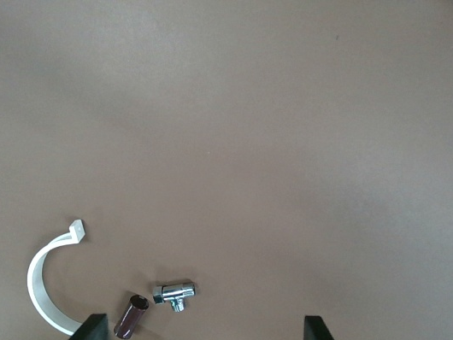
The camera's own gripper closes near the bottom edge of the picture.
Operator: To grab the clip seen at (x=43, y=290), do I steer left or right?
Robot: left
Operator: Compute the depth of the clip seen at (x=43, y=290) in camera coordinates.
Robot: roughly 0.487 metres
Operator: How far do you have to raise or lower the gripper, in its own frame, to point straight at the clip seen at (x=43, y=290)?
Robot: 0.088 metres down
